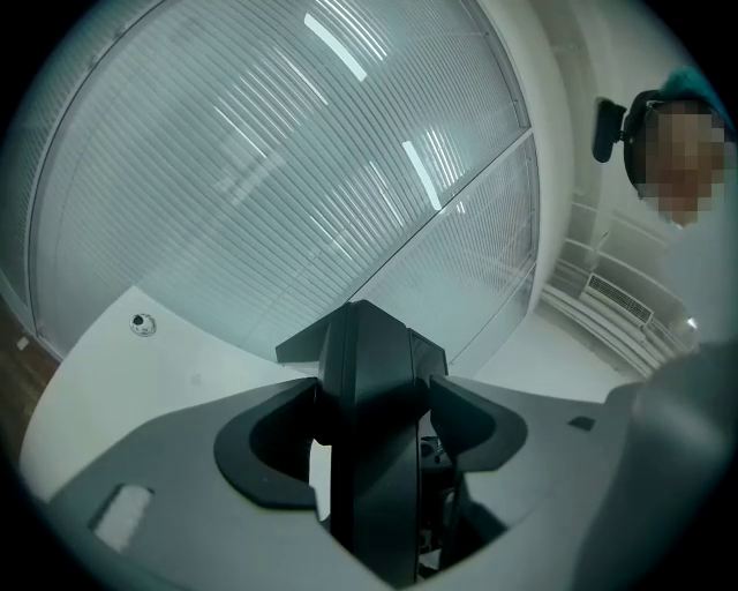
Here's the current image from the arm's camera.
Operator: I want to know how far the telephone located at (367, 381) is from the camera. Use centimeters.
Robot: About 9.4 centimeters
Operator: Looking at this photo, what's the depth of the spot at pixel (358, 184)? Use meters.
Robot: About 0.415 meters
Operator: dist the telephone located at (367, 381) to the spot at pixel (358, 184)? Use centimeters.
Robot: About 47.0 centimeters
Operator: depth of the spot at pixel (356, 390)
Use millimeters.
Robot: About 88 millimeters
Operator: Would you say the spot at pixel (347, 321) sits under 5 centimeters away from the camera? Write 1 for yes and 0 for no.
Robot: 0
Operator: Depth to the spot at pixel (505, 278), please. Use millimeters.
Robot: About 1082 millimeters
